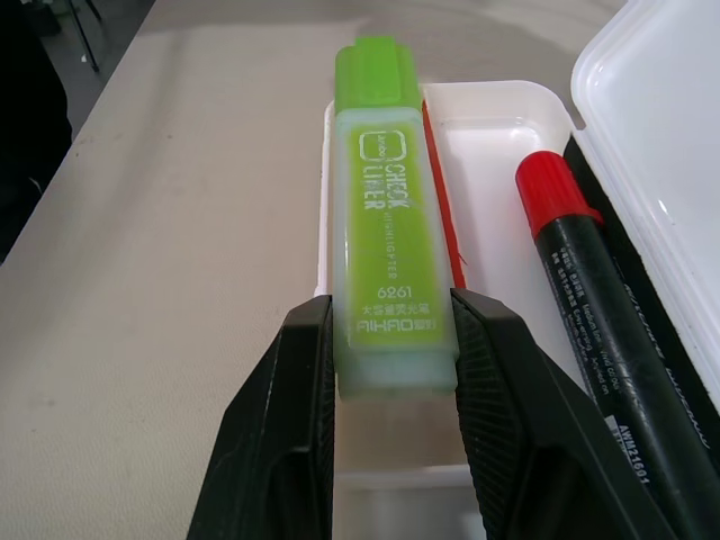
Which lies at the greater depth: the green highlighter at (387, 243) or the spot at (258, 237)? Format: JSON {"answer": "spot at (258, 237)"}
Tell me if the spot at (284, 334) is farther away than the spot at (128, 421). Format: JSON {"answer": false}
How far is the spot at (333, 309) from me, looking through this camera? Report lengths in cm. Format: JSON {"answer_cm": 9.5}
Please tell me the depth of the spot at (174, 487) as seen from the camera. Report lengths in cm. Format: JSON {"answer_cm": 11.4}
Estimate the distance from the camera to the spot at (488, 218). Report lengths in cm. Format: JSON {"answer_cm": 15.5}
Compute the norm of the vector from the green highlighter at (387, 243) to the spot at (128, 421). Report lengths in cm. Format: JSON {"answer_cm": 9.1}
